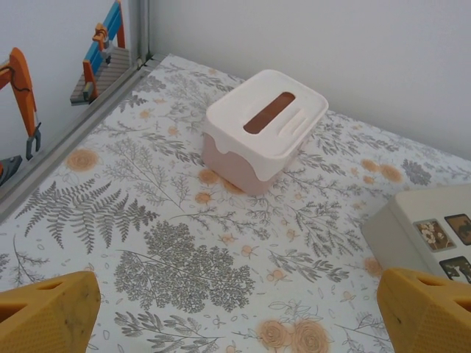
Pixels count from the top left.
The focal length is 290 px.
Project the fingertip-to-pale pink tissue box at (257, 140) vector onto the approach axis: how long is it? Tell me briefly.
About 28.7 cm.
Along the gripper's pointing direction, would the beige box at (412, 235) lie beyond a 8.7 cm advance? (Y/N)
Y
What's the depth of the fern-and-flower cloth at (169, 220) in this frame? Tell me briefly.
The fern-and-flower cloth sits about 37.1 cm away.
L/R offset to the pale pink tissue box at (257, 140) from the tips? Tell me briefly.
2.8 cm right, roughly.
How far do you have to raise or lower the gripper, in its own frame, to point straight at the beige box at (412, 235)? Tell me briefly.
Go 13.6 cm down.
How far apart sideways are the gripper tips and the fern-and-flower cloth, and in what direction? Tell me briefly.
8.5 cm left to line up with the fern-and-flower cloth.
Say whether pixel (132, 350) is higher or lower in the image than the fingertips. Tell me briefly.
Pixel (132, 350) is lower in the image.
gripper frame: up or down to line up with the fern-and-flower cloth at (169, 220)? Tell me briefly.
It's down.
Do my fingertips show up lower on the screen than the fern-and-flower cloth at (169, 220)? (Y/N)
Y.
